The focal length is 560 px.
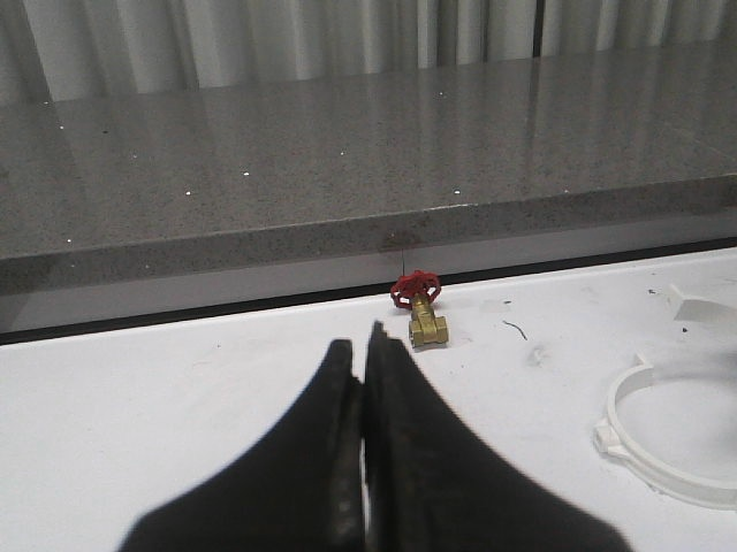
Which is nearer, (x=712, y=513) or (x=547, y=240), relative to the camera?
(x=712, y=513)

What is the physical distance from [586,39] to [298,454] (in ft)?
4.166

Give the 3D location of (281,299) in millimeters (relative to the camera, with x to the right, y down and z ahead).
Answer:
(-96, 53, 614)

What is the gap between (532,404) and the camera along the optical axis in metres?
0.460

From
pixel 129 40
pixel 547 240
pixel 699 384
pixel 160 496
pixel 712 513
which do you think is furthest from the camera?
pixel 129 40

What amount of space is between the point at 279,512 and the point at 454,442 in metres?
0.028

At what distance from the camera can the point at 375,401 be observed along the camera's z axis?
0.106 metres

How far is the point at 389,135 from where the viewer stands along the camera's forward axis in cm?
78.5

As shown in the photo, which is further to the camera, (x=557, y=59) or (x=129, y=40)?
(x=557, y=59)

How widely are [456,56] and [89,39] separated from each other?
0.705 m

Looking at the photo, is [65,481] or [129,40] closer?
[65,481]

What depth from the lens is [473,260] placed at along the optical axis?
2.019ft

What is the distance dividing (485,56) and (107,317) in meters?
0.910

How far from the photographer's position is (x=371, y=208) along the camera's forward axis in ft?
1.915

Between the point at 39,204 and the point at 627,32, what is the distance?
1.122 metres

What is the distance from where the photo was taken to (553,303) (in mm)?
578

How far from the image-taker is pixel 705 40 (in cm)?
119.1

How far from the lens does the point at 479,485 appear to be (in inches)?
2.69

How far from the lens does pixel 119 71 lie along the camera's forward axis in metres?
1.088

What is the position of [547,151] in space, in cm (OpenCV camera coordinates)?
(21.6, -12.1, 68.8)

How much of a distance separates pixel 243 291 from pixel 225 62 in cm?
64.3

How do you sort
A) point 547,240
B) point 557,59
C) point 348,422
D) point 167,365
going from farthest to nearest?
point 557,59
point 547,240
point 167,365
point 348,422

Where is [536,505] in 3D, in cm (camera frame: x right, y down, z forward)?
(1.9, 2.9, 6.5)
